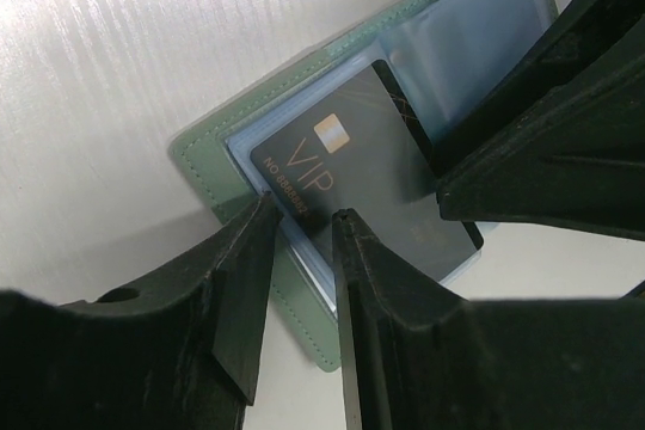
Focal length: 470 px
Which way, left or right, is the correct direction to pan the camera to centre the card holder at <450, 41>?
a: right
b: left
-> a: right
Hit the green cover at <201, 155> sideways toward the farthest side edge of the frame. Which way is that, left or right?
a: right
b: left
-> a: right
